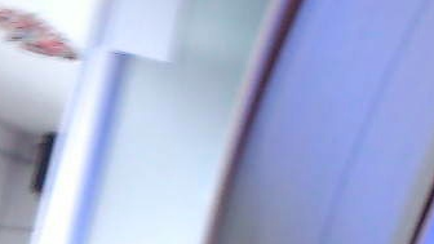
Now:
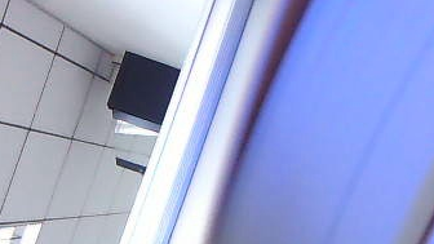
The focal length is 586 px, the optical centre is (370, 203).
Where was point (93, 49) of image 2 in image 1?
[12, 134]
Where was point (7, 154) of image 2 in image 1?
out of view
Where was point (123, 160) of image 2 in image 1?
hidden
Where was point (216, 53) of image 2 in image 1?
[92, 123]
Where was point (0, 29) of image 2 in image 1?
out of view
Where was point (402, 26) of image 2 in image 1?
out of view
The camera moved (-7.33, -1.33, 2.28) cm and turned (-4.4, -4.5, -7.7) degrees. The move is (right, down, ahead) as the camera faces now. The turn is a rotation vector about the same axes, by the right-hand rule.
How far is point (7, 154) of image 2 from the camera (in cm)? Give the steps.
Match in image 1: out of view, so can't triangulate
Depth by eye ≈ 309.2 cm
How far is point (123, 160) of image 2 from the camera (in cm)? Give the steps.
Match in image 1: hidden, so can't triangulate
Depth by eye ≈ 415.9 cm
